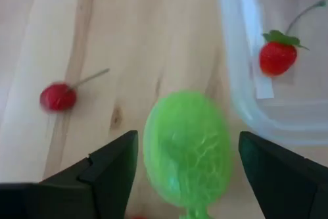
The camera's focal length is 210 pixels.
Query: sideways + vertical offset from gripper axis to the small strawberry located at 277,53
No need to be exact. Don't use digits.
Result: six centimetres right, four centimetres up
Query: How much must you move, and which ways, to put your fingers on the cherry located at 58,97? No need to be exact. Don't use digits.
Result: nine centimetres left, one centimetre up, five centimetres forward
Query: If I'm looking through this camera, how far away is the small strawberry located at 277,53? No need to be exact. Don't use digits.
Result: fourteen centimetres
